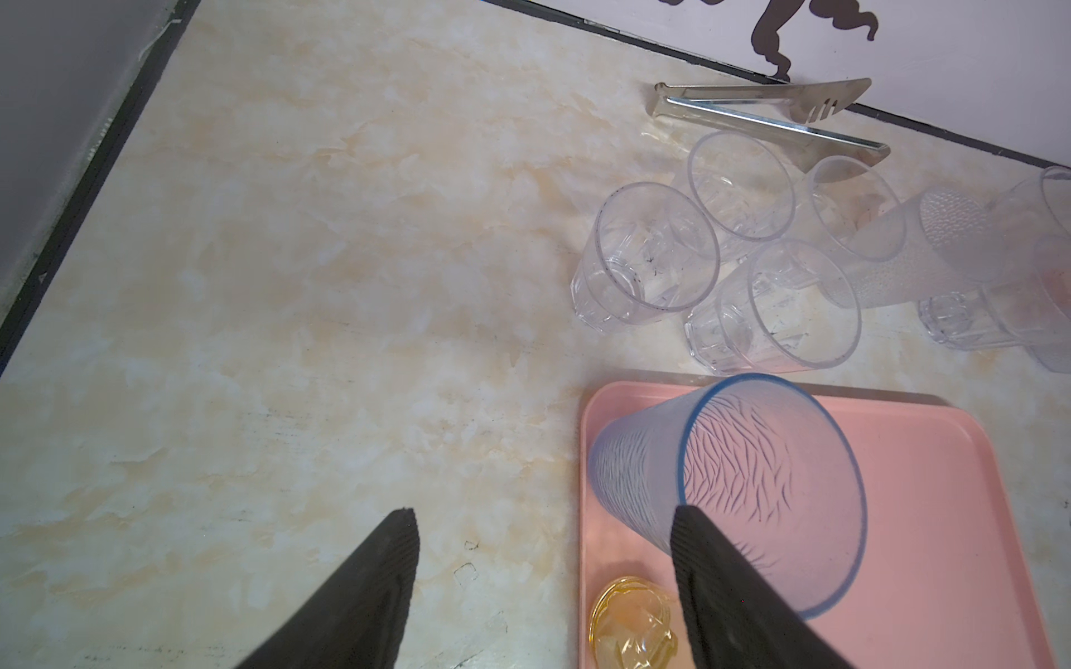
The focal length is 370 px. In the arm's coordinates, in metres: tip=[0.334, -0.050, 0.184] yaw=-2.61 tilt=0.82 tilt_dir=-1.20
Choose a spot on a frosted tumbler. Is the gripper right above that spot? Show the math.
Frosted tumbler: pixel (742, 449)
Where the gripper would land: (493, 488)
Error right in the image ≈ 0.132 m
Error up in the image ≈ 0.021 m
Image right, in the arm's axes = (cos(yaw), sin(yaw)) = (cos(-2.61), sin(-2.61)) = (-0.862, -0.507)
Image up, in the arm's axes = (-sin(yaw), cos(yaw)) = (0.507, -0.862)
Move = error right × image right + error up × image up = 0.132 × (-0.862, -0.507) + 0.021 × (0.507, -0.862) = (-0.103, -0.085) m
New position = tip + move = (0.334, -0.050) + (-0.103, -0.085) = (0.231, -0.135) m
Distance to move = √((-0.103)² + (-0.085)²) = 0.134 m
Lined up (within 0.02 m)? 0.134 ≥ 0.02, so no
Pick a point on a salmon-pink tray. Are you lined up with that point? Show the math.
Salmon-pink tray: pixel (939, 605)
Where the gripper would land: (493, 488)
Error right in the image ≈ 0.350 m
Error up in the image ≈ -0.085 m
Image right, in the arm's axes = (cos(yaw), sin(yaw)) = (cos(-2.61), sin(-2.61)) = (-0.862, -0.507)
Image up, in the arm's axes = (-sin(yaw), cos(yaw)) = (0.507, -0.862)
Move = error right × image right + error up × image up = 0.350 × (-0.862, -0.507) + (-0.085) × (0.507, -0.862) = (-0.345, -0.104) m
New position = tip + move = (0.334, -0.050) + (-0.345, -0.104) = (-0.011, -0.154) m
Distance to move = √((-0.345)² + (-0.104)²) = 0.360 m
Lined up (within 0.02 m)? 0.360 ≥ 0.02, so no
